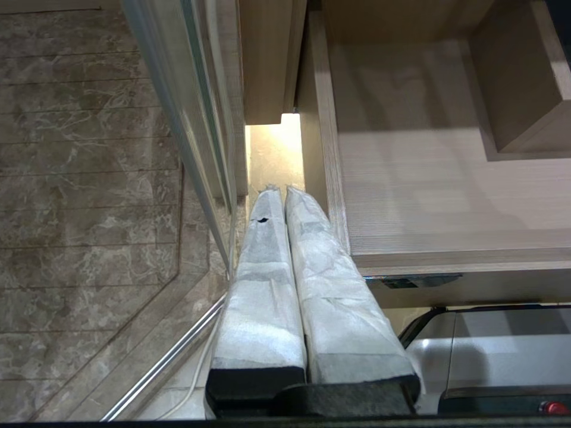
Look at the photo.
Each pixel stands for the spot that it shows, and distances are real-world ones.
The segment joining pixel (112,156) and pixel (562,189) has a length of 20 centimeters.
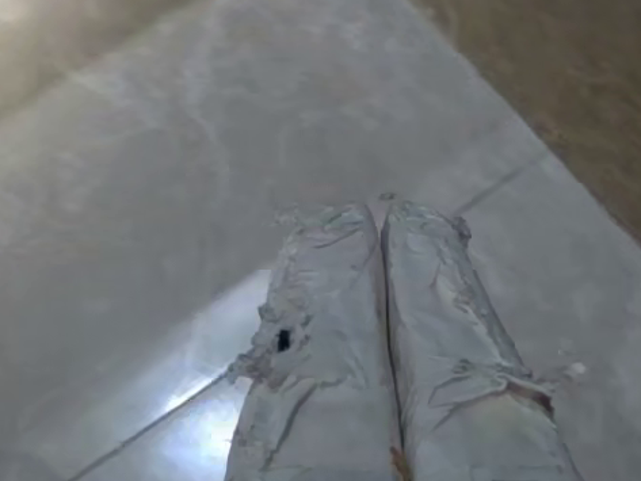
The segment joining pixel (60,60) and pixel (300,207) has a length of 30 centimeters.
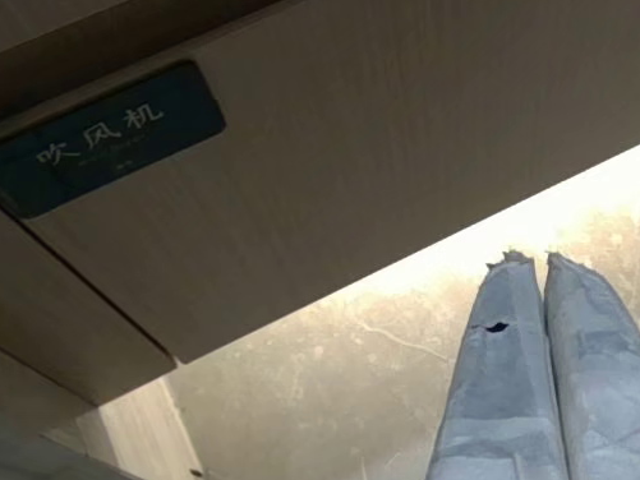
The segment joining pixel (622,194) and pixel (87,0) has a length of 66 centimeters.
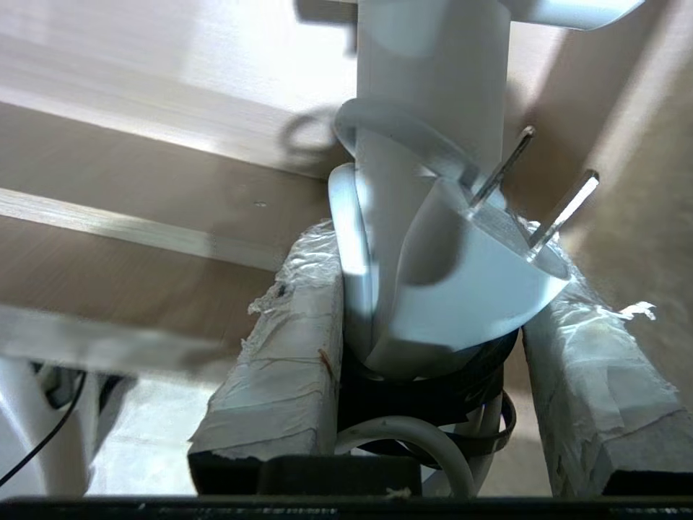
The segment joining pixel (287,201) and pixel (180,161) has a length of 9 centimeters.
